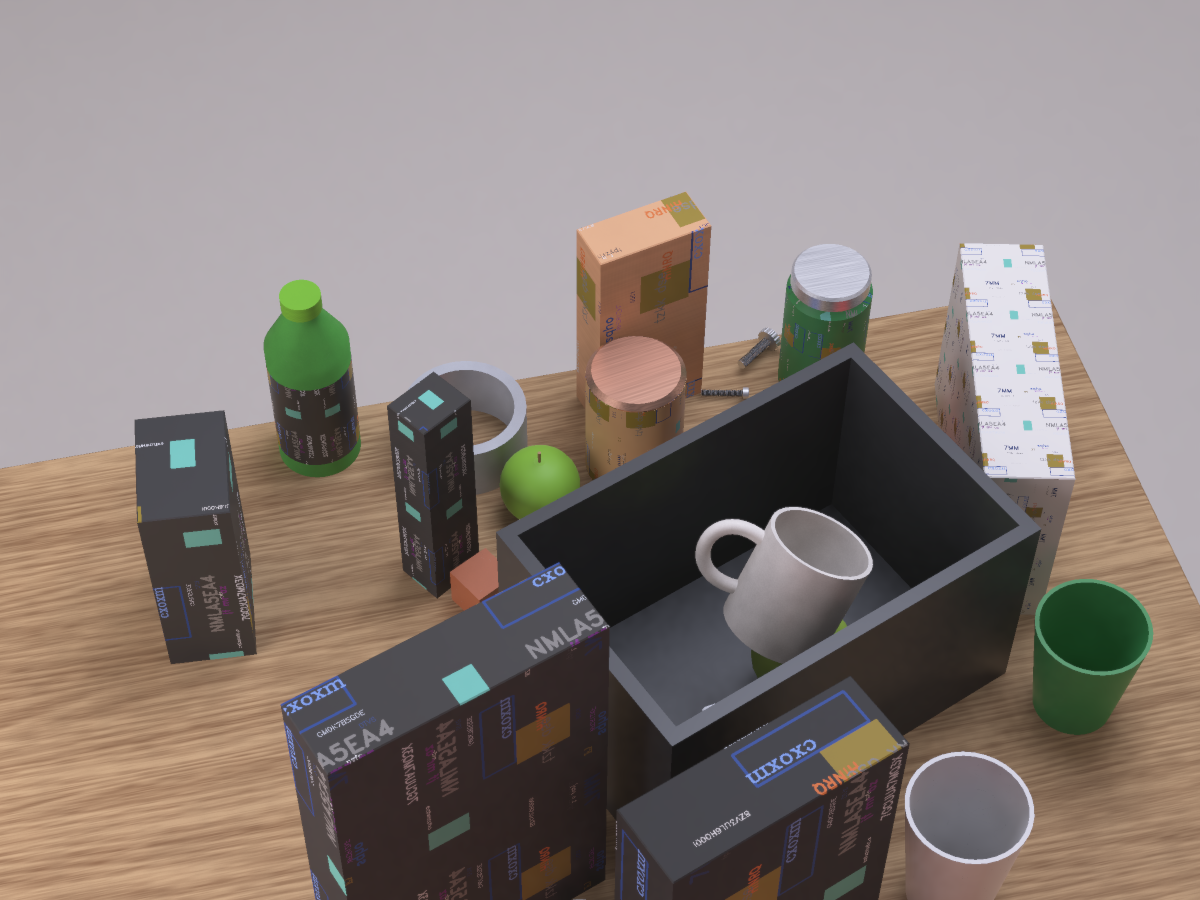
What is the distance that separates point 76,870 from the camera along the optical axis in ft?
5.186

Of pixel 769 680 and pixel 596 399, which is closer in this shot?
pixel 769 680

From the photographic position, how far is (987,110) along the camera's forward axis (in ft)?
9.976

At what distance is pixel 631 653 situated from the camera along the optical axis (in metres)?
1.692

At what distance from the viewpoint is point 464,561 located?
1.723m

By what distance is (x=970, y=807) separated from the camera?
1.549 m

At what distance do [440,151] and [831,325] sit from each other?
1312 mm

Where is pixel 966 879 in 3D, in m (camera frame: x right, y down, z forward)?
(0.231, 0.271, 1.485)

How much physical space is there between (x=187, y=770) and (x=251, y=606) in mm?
129

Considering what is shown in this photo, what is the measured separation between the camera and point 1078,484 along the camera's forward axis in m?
1.797

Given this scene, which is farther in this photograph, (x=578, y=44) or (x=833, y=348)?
(x=578, y=44)

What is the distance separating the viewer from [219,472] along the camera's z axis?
1.584 meters

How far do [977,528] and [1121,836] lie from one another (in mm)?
231

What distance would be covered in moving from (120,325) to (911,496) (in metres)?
1.388

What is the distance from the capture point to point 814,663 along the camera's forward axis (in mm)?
1487

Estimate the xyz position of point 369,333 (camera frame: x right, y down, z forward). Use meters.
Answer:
(-0.273, -0.138, 2.788)

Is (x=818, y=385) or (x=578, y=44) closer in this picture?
(x=818, y=385)
